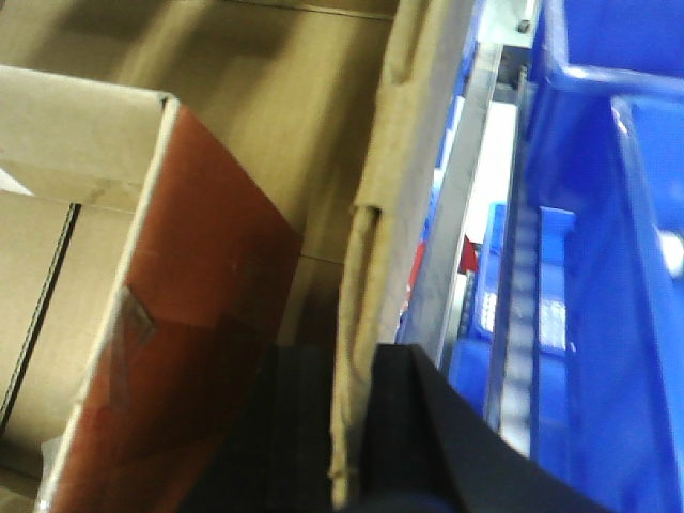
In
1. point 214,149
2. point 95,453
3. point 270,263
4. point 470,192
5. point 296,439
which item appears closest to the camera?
point 296,439

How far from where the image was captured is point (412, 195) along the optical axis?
4.87 inches

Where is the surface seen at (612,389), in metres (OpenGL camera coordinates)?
(0.182, -0.102, -0.355)

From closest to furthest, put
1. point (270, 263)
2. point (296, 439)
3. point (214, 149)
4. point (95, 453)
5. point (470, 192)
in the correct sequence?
1. point (296, 439)
2. point (95, 453)
3. point (214, 149)
4. point (270, 263)
5. point (470, 192)

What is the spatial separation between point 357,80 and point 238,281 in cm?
16.5

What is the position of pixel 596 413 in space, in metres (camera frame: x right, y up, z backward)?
(0.182, -0.125, -0.378)

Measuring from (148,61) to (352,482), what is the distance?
33.2 cm

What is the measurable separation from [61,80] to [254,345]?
143 millimetres

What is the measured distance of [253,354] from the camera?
0.859ft

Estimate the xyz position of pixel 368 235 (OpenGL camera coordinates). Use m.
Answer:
(0.005, 0.000, -0.097)

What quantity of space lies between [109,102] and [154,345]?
9.0cm

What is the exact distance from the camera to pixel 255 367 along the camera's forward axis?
269mm

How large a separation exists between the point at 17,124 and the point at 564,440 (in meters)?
0.428

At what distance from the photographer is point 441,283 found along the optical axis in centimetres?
51.8

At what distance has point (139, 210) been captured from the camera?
159 mm

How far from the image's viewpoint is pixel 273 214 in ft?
0.808

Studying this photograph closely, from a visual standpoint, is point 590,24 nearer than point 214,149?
No

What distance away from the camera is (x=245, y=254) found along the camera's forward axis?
228 millimetres

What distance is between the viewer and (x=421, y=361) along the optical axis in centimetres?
10.8

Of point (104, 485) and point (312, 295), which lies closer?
point (104, 485)

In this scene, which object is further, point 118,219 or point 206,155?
point 118,219

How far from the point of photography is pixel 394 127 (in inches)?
3.95

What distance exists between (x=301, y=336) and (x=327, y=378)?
0.611 ft
